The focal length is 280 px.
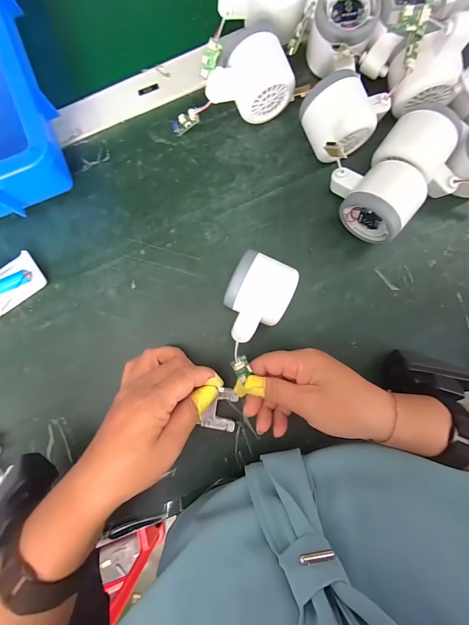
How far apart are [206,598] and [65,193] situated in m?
0.377

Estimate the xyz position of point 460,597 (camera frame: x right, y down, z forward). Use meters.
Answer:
(0.125, 0.158, 0.155)

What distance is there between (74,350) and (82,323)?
0.029 meters

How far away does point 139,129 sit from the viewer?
31.1 centimetres

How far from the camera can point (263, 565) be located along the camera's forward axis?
0.630 feet

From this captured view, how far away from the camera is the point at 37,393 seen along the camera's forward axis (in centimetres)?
29.7

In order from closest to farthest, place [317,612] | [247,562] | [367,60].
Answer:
1. [317,612]
2. [247,562]
3. [367,60]

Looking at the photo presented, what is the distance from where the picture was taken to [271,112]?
0.294 metres

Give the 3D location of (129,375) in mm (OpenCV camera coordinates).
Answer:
(-96, 57, 256)

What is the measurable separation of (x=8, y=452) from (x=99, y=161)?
327mm

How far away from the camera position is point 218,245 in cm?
30.3

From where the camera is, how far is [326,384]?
0.223m

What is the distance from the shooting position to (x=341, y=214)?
283 mm

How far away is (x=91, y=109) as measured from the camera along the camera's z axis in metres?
0.308

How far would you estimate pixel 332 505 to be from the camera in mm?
218

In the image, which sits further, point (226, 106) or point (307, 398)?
point (226, 106)

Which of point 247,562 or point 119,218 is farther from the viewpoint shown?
point 119,218

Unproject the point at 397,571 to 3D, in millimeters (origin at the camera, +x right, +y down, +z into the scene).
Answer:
(102, 162, 175)

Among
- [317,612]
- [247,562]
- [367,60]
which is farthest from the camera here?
[367,60]

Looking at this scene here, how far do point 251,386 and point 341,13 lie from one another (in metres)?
0.355

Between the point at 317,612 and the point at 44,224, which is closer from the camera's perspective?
the point at 317,612

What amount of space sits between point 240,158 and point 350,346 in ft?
0.768

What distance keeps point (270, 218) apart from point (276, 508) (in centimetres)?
26.9
